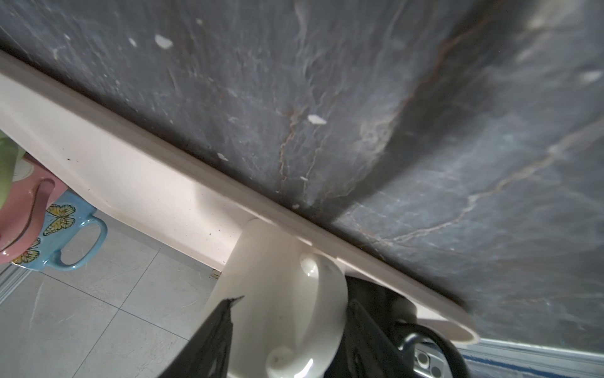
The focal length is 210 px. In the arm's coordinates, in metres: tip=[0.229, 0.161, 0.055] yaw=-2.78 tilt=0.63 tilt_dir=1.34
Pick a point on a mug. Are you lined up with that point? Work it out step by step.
Mug: pixel (68, 215)
Where the gripper would land if it went straight down: (316, 238)
Error right in the image ≈ -0.377 m
Error up in the image ≈ -0.188 m (as if seen from straight overhead; perspective puts the point's pixel above the landing spot)
Image right, in the arm's axes = (cos(yaw), sin(yaw)) = (cos(-2.78), sin(-2.78)) = (-0.935, -0.354)
Image up, in the arm's axes = (-sin(yaw), cos(yaw)) = (0.354, -0.935)
Move = error right * image right + error up * image up = -0.377 * (-0.935, -0.354) + (-0.188) * (0.354, -0.935) = (0.286, 0.309) m
Goal = tip + move = (0.229, 0.161) + (0.286, 0.309) = (0.515, 0.470) m
Length of the move = sqrt(0.286^2 + 0.309^2) = 0.421 m
Lined up (within 0.02 m)? 0.421 >= 0.02, so no
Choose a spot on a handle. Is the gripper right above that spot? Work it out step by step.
Handle: pixel (55, 263)
Where the gripper would land if it went straight down: (316, 238)
Error right in the image ≈ -0.368 m
Error up in the image ≈ -0.222 m
Image right, in the arm's axes = (cos(yaw), sin(yaw)) = (cos(-2.78), sin(-2.78)) = (-0.935, -0.354)
Image up, in the arm's axes = (-sin(yaw), cos(yaw)) = (0.354, -0.935)
Move = error right * image right + error up * image up = -0.368 * (-0.935, -0.354) + (-0.222) * (0.354, -0.935) = (0.265, 0.338) m
Goal = tip + move = (0.229, 0.161) + (0.265, 0.338) = (0.494, 0.499) m
Length of the move = sqrt(0.265^2 + 0.338^2) = 0.429 m
Lined up (within 0.02 m)? 0.429 >= 0.02, so no
